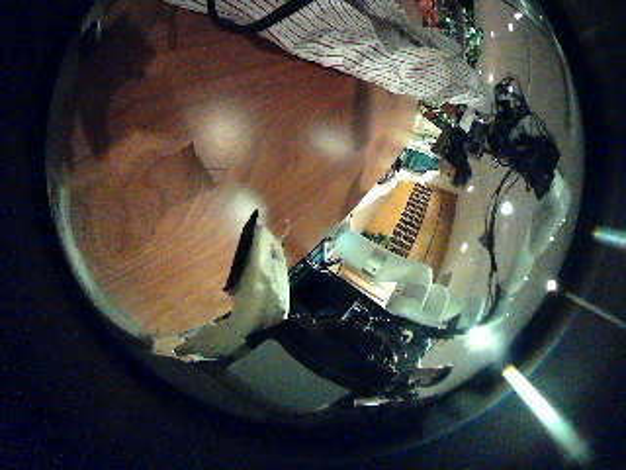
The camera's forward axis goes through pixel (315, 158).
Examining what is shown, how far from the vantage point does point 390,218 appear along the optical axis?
4.456 metres

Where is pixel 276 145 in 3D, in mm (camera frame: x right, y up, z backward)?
(-26, 9, -99)

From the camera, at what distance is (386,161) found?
0.357 meters

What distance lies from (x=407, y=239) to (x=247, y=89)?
5.431 meters

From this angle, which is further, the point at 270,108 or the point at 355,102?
the point at 355,102

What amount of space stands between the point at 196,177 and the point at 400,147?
1.710 ft

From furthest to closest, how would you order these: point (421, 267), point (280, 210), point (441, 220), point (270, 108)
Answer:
point (441, 220)
point (421, 267)
point (280, 210)
point (270, 108)

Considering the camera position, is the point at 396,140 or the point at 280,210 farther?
the point at 396,140

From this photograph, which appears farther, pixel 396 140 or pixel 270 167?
pixel 396 140

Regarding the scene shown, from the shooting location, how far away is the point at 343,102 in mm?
139

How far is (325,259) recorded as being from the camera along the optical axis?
1.350 feet

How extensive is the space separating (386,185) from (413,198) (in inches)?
208.76

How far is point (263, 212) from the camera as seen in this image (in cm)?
10.9

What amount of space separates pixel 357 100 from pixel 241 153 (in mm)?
133

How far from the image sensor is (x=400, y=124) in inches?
13.88

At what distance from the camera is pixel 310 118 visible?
114 millimetres

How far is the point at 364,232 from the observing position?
14.249ft

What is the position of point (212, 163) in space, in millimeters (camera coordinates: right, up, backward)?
(-56, -3, -70)

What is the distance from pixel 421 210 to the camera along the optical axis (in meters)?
4.343

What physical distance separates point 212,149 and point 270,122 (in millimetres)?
39

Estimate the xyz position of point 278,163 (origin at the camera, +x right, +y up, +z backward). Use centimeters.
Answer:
(-2.7, -0.4, -10.6)

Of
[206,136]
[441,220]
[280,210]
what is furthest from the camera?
[441,220]

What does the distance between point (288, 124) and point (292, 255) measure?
16.2 centimetres
